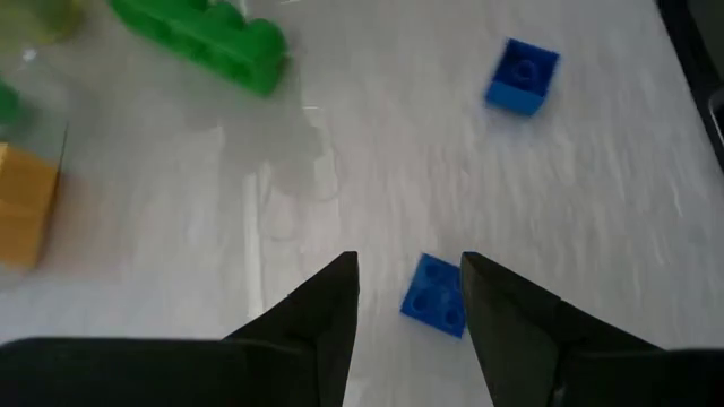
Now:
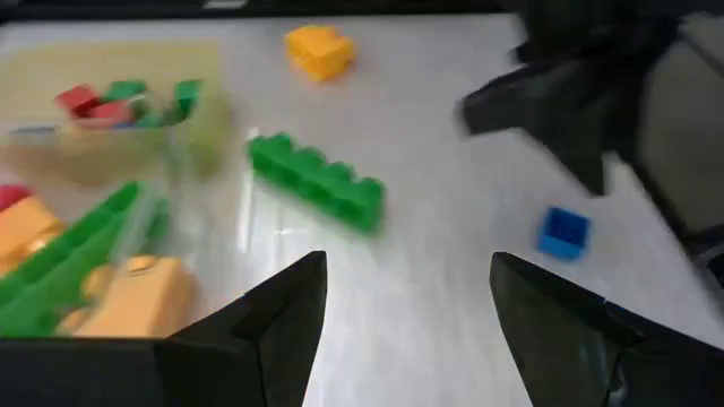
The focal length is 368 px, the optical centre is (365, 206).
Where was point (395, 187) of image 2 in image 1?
[307, 28]
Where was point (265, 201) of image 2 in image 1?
[139, 64]
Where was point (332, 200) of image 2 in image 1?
[216, 57]
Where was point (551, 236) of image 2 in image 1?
[505, 84]
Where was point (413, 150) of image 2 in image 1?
out of view
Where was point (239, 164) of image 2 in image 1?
[106, 15]
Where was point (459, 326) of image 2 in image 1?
[375, 206]
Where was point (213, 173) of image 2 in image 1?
[73, 30]
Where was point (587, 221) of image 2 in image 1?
[557, 55]
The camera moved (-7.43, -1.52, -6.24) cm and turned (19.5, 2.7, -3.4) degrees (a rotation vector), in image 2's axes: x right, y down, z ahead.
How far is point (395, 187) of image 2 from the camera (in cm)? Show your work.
Match in image 1: (307, 28)
Lens distortion: small
With the camera's turn undone = (307, 28) rotated by (-19.5, -2.7, 3.4) degrees = (302, 161)
Disparity in x = 302 - 395 = -93 px
Pixels from centre = 302 - 365 = -63 px
Depth = (focal length * move right - pixels from centre * move ahead) / disparity = (368 * (-7.43) - (-63) * (-6.24)) / (-93) = (-2734.24 - 393.12) / (-93) = -3127.36 / (-93) = 33.6 cm
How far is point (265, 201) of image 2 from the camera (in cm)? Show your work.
Match in image 1: (139, 64)
Lens distortion: small
With the camera's turn undone = (139, 64) rotated by (-19.5, -2.7, 3.4) degrees = (137, 181)
Disparity in x = 137 - 265 = -128 px
Pixels from centre = 137 - 365 = -228 px
Depth = (focal length * move right - pixels from centre * move ahead) / disparity = (368 * (-7.43) - (-228) * (-6.24)) / (-128) = (-2734.24 - 1422.72) / (-128) = -4156.96 / (-128) = 32.5 cm
